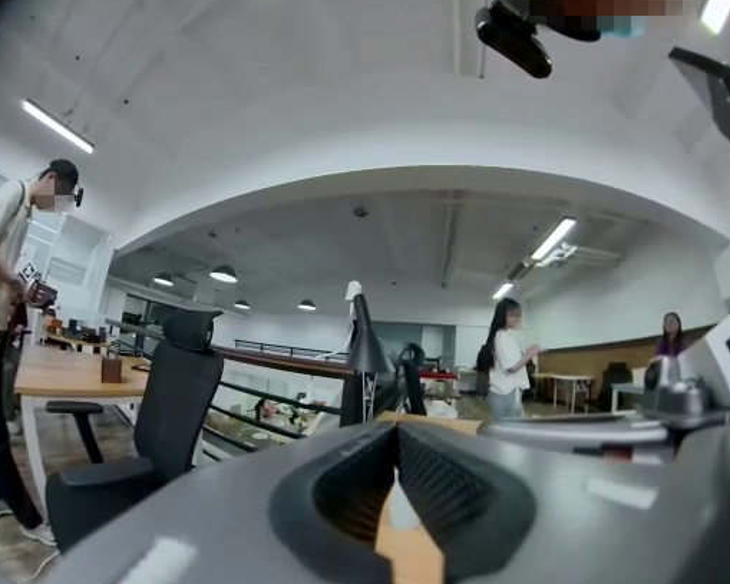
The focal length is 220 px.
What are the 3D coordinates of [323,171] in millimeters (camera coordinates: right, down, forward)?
(-291, -820, 1388)

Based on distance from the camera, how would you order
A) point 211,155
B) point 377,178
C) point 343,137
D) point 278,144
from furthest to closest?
point 211,155 → point 278,144 → point 343,137 → point 377,178

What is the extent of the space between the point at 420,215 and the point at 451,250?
3.941ft

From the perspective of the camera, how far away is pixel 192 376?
0.643 m

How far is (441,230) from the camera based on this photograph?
12.326ft

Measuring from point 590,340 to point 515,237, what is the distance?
8.228 feet

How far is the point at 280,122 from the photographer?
189.5 centimetres

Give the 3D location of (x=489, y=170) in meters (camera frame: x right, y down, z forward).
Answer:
(0.712, -0.738, 1.073)

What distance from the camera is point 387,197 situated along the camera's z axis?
3210 millimetres

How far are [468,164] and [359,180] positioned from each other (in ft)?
2.245

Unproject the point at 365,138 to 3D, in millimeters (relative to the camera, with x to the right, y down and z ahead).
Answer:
(-21, -1122, 1425)

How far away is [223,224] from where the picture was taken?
158.69 inches

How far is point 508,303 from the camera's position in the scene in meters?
1.468

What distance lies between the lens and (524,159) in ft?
3.324

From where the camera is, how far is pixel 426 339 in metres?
5.591

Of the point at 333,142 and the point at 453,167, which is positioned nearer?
the point at 453,167

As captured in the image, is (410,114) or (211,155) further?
(211,155)

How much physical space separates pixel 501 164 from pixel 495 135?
0.998 ft

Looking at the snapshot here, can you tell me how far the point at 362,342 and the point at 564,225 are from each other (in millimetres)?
3195

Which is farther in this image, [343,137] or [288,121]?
[288,121]

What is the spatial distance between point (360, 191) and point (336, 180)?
18.4 centimetres

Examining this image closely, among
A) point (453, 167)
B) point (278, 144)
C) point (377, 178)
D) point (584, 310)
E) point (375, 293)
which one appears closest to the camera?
point (453, 167)

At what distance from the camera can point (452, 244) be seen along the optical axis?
4.054 metres
